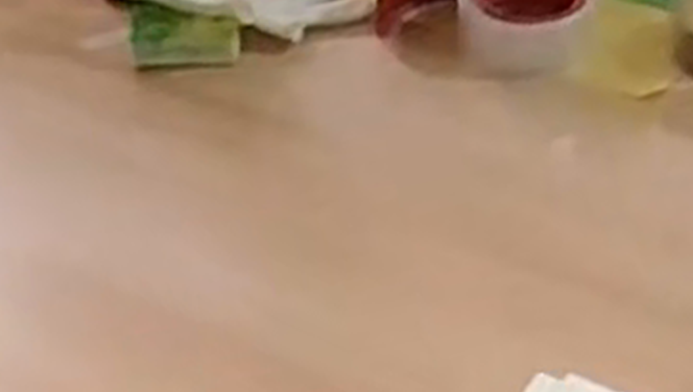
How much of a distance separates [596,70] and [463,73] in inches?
3.65

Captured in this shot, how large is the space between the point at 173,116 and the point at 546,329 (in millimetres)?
313

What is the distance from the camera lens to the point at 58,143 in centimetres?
98.0

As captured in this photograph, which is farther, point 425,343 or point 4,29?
point 4,29

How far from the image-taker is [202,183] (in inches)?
37.03

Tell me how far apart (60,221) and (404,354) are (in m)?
0.243

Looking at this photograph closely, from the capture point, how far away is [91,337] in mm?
847

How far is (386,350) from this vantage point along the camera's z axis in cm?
82.4

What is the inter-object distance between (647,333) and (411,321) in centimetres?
13.4

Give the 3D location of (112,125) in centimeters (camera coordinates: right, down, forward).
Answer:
(-15.5, -4.7, 99.0)

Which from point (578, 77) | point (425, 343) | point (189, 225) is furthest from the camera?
point (578, 77)

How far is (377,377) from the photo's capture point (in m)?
0.810

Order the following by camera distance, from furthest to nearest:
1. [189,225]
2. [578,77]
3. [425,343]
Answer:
[578,77] → [189,225] → [425,343]

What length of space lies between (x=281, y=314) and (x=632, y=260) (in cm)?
20.8

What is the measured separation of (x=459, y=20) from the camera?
102.7cm

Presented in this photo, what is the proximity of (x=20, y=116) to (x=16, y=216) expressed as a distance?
4.02 inches

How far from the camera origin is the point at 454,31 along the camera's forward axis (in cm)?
104.9

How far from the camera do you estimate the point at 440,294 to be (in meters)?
0.849

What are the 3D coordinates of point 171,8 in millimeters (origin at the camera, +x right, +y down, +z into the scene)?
(-121, -130, 1028)

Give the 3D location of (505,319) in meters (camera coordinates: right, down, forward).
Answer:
(0.091, 0.071, 0.831)

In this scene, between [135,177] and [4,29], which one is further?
[4,29]

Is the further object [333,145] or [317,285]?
[333,145]

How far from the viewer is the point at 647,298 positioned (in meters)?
0.827
